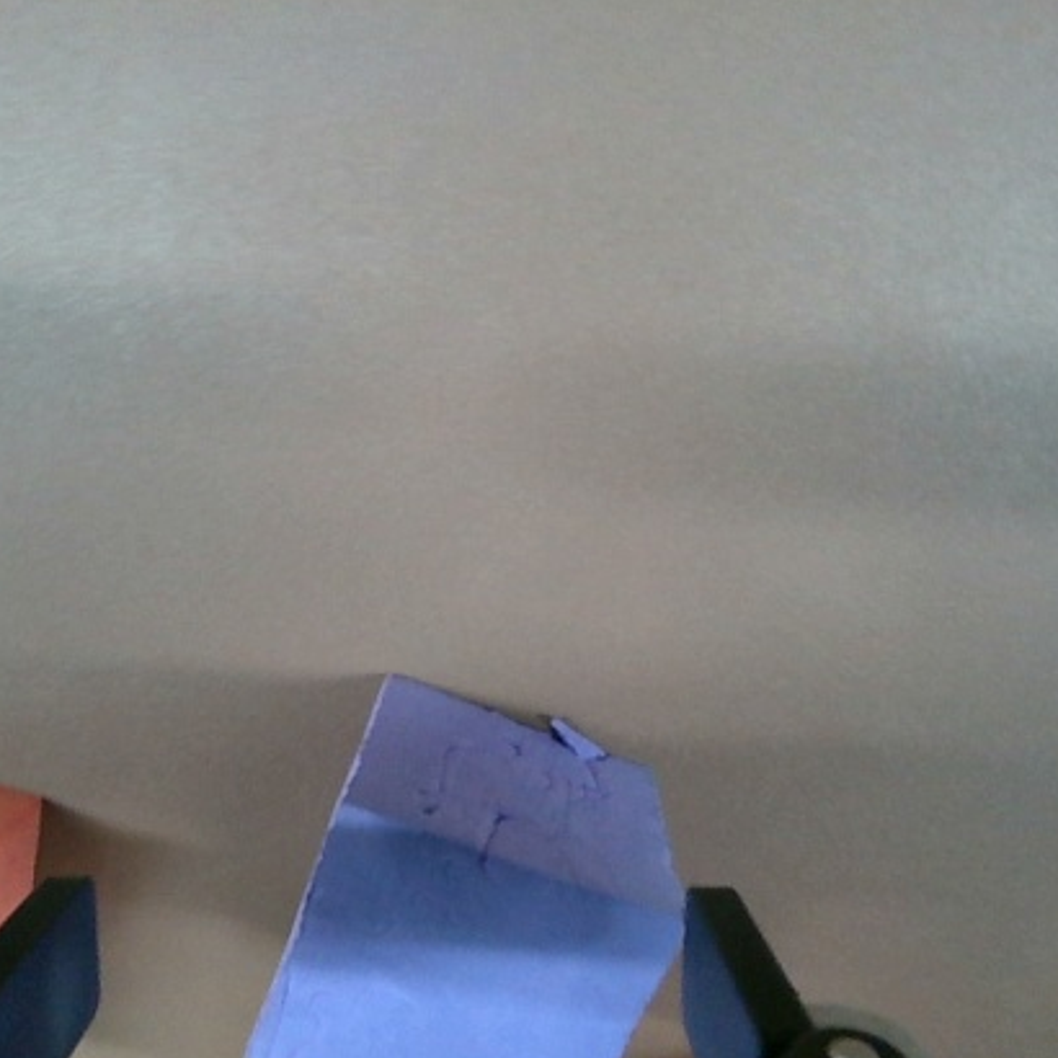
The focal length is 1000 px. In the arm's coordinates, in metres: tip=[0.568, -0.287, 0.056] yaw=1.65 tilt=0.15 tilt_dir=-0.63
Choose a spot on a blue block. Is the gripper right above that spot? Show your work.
Blue block: pixel (473, 948)
Where the gripper would land: (393, 933)
Gap right in the image: about 0.013 m
Gap up in the image: about -0.002 m
Image right, in the arm's axes = (cos(yaw), sin(yaw)) = (cos(1.65), sin(1.65)) = (-0.079, 0.997)
Image up, in the arm's axes = (-sin(yaw), cos(yaw)) = (-0.997, -0.079)
Move = gap right * image right + gap up * image up = 0.013 * (-0.079, 0.997) + (-0.002) * (-0.997, -0.079) = (0.001, 0.013) m
Goal = tip + move = (0.568, -0.287) + (0.001, 0.013) = (0.569, -0.274) m
Length of the move = sqrt(0.001^2 + 0.013^2) = 0.013 m
Lined up (within 0.02 m)? 0.013 < 0.02, so yes
